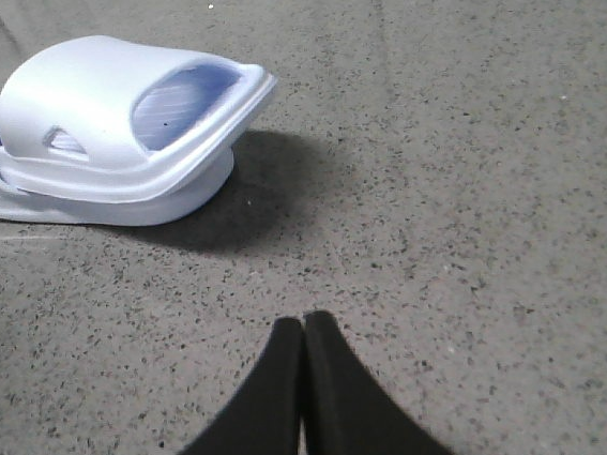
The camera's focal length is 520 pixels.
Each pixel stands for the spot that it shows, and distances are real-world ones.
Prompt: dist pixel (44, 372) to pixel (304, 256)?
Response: Around 13 cm.

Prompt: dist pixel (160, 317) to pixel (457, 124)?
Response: Around 19 cm.

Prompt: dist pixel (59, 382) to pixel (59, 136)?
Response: Around 11 cm.

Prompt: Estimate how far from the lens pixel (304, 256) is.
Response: Around 26 cm.

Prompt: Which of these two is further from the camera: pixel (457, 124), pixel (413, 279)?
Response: Pixel (457, 124).

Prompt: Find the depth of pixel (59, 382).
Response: Around 24 cm.

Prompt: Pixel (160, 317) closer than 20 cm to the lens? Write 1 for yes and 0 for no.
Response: 0

